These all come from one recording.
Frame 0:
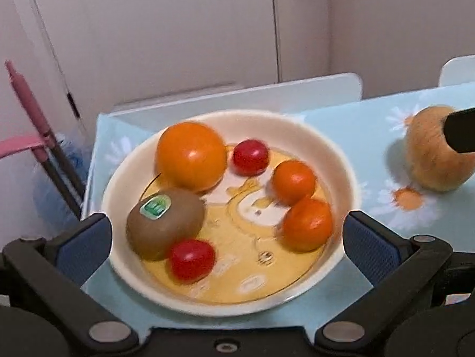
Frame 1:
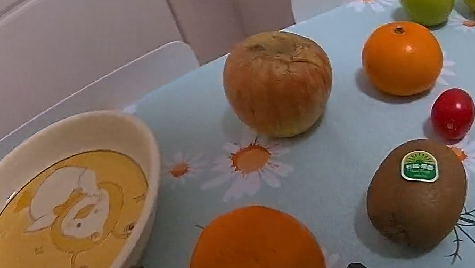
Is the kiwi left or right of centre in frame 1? Right
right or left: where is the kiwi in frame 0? Left
